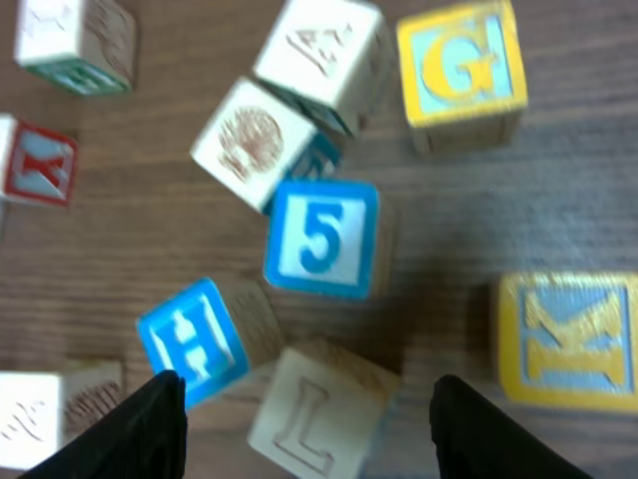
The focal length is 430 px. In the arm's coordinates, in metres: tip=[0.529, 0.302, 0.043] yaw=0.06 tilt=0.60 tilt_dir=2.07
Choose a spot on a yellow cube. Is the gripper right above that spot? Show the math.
Yellow cube: pixel (460, 51)
Where the gripper would land: (334, 382)
Gap right in the picture ~ 0.032 m
Gap up in the picture ~ 0.084 m
Picture right, in the arm's axes = (cos(yaw), sin(yaw)) = (cos(0.06), sin(0.06)) = (0.998, 0.060)
Picture up, in the arm's axes = (-sin(yaw), cos(yaw)) = (-0.060, 0.998)
Move = gap right * picture right + gap up * picture up = 0.032 * (0.998, 0.060) + 0.084 * (-0.060, 0.998) = (0.027, 0.086) m
Target = tip + move = (0.529, 0.302) + (0.027, 0.086) = (0.556, 0.388) m
Length of the move = sqrt(0.027**2 + 0.086**2) = 0.090 m
Lined up (within 0.02 m)? 0.090 >= 0.02, so no
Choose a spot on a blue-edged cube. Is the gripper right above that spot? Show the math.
Blue-edged cube: pixel (330, 246)
Where the gripper would land: (334, 382)
Gap right in the picture ~ -0.002 m
Gap up in the picture ~ 0.034 m
Picture right, in the arm's axes = (cos(yaw), sin(yaw)) = (cos(0.06), sin(0.06)) = (0.998, 0.060)
Picture up, in the arm's axes = (-sin(yaw), cos(yaw)) = (-0.060, 0.998)
Move = gap right * picture right + gap up * picture up = -0.002 * (0.998, 0.060) + 0.034 * (-0.060, 0.998) = (-0.004, 0.034) m
Target = tip + move = (0.529, 0.302) + (-0.004, 0.034) = (0.525, 0.336) m
Length of the move = sqrt((-0.004)**2 + 0.034**2) = 0.034 m
Lined up (within 0.02 m)? 0.034 >= 0.02, so no
